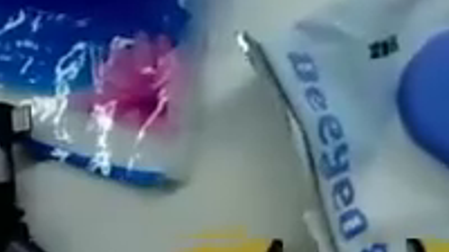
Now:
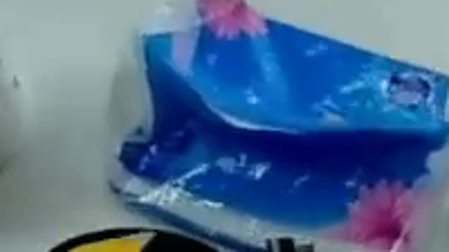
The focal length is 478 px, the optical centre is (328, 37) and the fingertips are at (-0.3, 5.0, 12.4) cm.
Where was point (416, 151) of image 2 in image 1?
out of view
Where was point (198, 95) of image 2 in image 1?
out of view
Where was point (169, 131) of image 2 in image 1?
out of view
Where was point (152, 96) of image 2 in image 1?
out of view
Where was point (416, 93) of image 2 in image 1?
out of view
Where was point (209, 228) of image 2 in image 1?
out of view
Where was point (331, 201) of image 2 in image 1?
[74, 60]
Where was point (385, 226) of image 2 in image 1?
[140, 96]
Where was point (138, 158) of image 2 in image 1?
out of view
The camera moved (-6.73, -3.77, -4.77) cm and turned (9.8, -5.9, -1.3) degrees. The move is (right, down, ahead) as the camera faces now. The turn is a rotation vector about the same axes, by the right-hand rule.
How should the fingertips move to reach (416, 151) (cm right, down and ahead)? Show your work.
Same point in image 1: out of view, so can't triangulate
Estimated depth ≈ 18.2 cm
Right of the camera ≈ 3.5 cm
Down from the camera ≈ 4.5 cm
Offset = (right, down, depth) − fingertips = (3.5, 4.5, 18.2) − (-0.3, 5.0, 12.4) = (3.8, -0.5, 5.8) cm
Is that point where the fingertips would close? no
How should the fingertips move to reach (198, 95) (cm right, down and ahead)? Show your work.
Same point in image 1: out of view, so can't triangulate
Estimated depth ≈ 17.9 cm
Right of the camera = (x − centre x) × depth ÷ focal length = (198 − 328) × 17.9 ÷ 478 = -4.9 cm
Down from the camera = (y − centre y) × depth ÷ focal length = (95 − 37) × 17.9 ÷ 478 = 2.2 cm
Offset = (right, down, depth) − fingertips = (-4.9, 2.2, 17.9) − (-0.3, 5.0, 12.4) = (-4.6, -2.8, 5.5) cm
Is that point where the fingertips would close? no
